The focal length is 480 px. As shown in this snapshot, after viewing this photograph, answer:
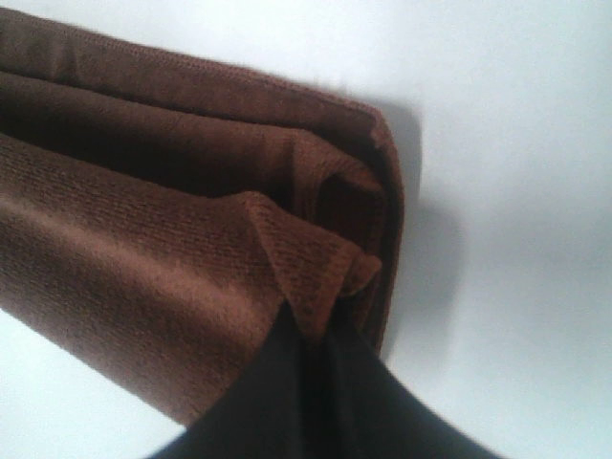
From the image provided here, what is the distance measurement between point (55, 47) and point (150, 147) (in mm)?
67

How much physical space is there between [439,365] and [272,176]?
3.15 inches

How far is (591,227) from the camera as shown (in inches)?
5.02

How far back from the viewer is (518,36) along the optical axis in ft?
0.423

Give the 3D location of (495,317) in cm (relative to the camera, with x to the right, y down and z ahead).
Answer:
(5.6, 3.1, 14.2)

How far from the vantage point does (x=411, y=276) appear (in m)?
0.152

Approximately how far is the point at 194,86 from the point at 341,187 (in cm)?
6.7

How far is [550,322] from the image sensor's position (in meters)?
0.136

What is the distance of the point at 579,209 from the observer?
128mm

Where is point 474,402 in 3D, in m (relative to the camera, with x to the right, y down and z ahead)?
(0.052, 0.058, 0.148)

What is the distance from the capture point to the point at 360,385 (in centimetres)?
8.0

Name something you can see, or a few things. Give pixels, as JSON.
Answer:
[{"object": "towel", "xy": [143, 249]}]

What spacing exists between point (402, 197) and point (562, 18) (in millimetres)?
62

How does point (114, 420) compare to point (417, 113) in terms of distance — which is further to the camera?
point (114, 420)

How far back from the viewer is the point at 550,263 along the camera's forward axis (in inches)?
5.25

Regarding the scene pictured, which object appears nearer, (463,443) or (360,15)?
(463,443)

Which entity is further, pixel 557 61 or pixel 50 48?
pixel 50 48

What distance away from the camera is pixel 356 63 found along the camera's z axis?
15.0 cm
